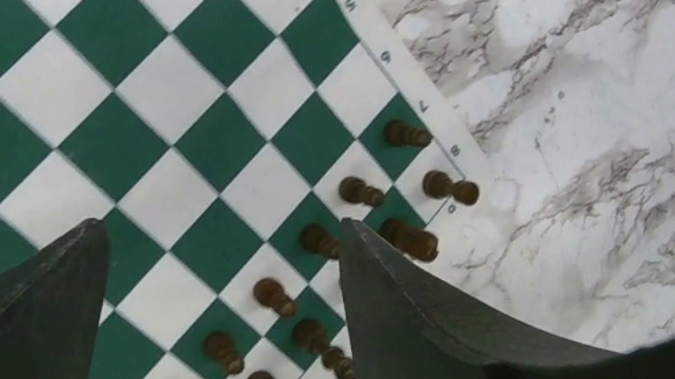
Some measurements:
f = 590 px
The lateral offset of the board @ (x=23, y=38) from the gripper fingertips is 9cm left.
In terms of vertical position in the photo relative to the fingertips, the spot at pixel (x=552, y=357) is further down.
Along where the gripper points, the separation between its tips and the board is 12cm.
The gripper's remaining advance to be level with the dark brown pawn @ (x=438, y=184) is 12cm.
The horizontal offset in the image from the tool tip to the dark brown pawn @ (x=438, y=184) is 12cm right.
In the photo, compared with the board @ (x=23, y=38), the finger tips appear lower.
